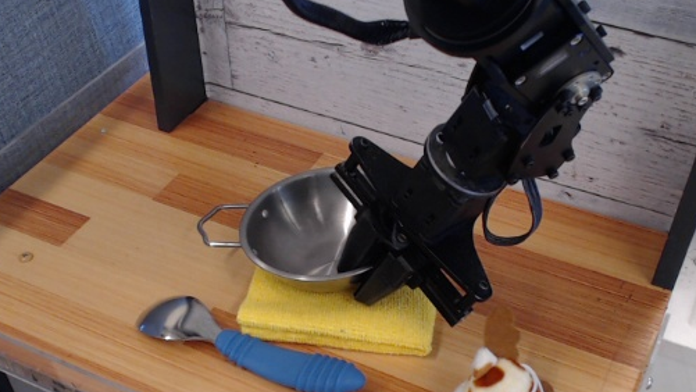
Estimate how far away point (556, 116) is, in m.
0.325
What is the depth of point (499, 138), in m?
0.343
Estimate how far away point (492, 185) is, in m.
0.371
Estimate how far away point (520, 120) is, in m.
0.347
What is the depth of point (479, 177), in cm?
36.5
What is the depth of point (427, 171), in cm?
38.1
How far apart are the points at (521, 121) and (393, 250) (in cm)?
10.5
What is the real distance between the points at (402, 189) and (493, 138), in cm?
6.4
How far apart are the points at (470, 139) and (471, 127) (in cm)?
0.5
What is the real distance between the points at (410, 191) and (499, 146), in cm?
5.9
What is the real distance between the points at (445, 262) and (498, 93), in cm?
8.6
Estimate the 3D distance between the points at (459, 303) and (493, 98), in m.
0.107
